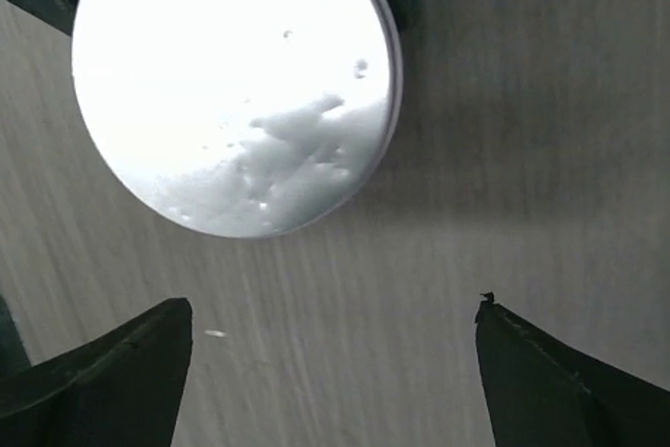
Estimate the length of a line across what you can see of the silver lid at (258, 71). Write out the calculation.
Real size ≈ 8.1 cm
Opposite edges: (73, 71), (400, 71)
Apparent size = 400 - 73 = 327 px
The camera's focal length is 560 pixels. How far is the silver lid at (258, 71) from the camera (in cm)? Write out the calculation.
Distance = focal length * real size / apparent size = 560 * 8.1 / 327 = 13.9 cm
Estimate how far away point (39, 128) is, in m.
0.219
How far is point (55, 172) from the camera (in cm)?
22.6
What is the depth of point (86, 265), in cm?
24.1
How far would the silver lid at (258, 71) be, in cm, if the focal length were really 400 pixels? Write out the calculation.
Distance = focal length * real size / apparent size = 400 * 8.1 / 327 = 9.9 cm
